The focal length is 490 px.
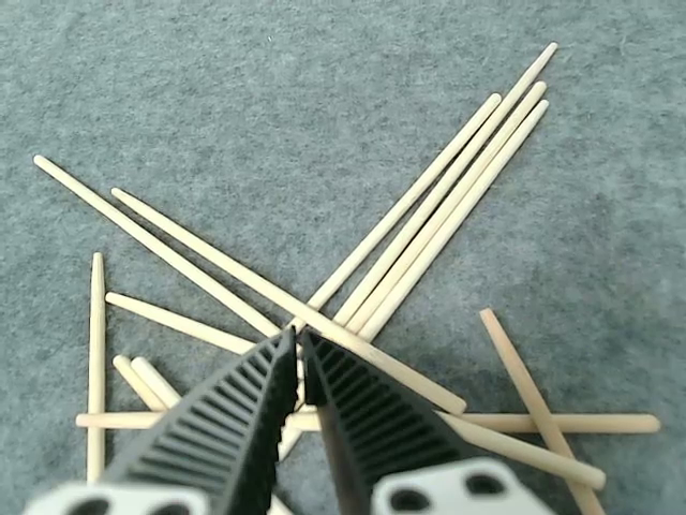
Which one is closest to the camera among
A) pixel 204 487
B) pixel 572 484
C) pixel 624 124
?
pixel 204 487

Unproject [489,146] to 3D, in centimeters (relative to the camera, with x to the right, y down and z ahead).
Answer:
(6.2, -4.2, 19.5)

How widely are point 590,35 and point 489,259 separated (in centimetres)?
12.3

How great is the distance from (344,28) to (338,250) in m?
0.12

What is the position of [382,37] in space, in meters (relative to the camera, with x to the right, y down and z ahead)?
(0.023, -0.102, 0.233)

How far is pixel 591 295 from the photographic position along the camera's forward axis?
0.557ft

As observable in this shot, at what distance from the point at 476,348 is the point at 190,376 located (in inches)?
3.90

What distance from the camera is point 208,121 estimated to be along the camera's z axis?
22.3cm

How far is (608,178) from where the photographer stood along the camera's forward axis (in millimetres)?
188

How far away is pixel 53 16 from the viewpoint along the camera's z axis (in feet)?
0.90

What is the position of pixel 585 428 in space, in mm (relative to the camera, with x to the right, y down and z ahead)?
(77, 54, 149)

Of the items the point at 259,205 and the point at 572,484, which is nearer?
the point at 572,484

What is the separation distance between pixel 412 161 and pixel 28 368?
0.17 m

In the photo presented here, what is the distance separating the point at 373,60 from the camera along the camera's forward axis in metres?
0.23

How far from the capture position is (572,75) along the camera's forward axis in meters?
0.21

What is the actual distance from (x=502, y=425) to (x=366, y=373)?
69 millimetres

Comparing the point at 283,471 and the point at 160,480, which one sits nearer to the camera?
the point at 160,480

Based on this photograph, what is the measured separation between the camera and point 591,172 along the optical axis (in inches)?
7.46

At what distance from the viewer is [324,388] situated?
0.10 meters

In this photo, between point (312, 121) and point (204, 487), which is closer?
point (204, 487)

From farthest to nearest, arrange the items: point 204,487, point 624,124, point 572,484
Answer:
point 624,124
point 572,484
point 204,487

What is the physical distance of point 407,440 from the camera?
0.286ft

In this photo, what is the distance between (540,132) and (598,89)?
0.04 meters
